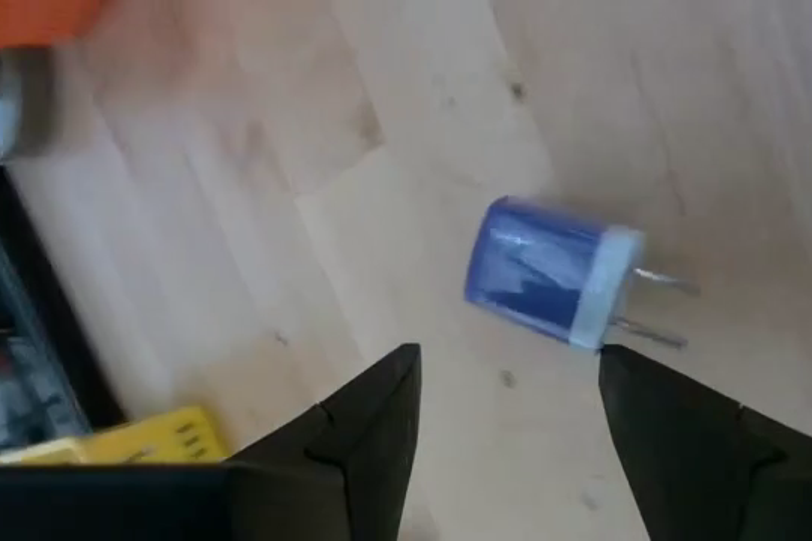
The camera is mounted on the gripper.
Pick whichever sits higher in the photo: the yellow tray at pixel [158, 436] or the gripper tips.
The gripper tips are higher in the photo.

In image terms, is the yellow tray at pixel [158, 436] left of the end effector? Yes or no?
yes

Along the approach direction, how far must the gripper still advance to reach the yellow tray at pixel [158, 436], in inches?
The yellow tray at pixel [158, 436]: 3.4in.

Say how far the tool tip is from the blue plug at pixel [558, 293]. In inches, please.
0.8in.

